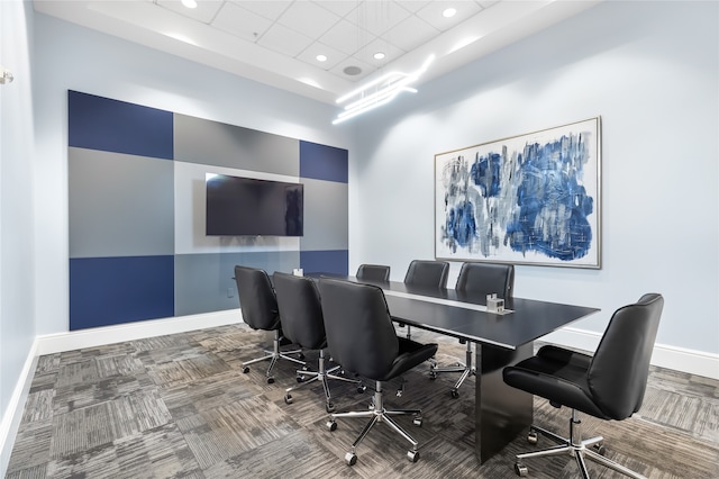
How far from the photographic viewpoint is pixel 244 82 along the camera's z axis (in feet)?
17.0

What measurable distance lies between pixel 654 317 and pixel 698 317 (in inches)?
90.9

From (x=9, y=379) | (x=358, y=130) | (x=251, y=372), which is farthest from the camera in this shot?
(x=358, y=130)

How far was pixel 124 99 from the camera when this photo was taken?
4156 mm

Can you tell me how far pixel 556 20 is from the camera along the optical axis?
3863 mm

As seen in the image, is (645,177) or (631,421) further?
(645,177)

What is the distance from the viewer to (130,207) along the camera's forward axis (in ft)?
13.8

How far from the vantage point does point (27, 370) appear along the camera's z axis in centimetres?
289

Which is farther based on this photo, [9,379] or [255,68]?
[255,68]

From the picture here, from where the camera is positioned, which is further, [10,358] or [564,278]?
[564,278]

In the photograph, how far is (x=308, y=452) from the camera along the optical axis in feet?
6.57

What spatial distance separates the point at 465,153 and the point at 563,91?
132 centimetres

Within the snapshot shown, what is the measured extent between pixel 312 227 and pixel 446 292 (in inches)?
136

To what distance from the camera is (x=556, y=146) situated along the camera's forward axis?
153 inches

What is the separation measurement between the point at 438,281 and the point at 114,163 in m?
4.09

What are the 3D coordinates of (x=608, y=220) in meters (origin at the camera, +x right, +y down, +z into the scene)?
(2.62, -0.20, 3.55)

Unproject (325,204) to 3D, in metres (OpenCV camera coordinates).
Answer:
(-0.63, -0.65, 6.17)

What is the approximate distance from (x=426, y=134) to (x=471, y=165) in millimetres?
1039

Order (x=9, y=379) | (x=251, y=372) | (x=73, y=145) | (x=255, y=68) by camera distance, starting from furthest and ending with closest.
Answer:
(x=255, y=68) → (x=73, y=145) → (x=251, y=372) → (x=9, y=379)

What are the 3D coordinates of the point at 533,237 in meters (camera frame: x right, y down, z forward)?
(2.10, -0.02, 4.08)

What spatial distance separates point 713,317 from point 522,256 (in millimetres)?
1704

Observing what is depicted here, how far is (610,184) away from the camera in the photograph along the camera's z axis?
11.6 feet

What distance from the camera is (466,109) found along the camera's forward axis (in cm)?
480
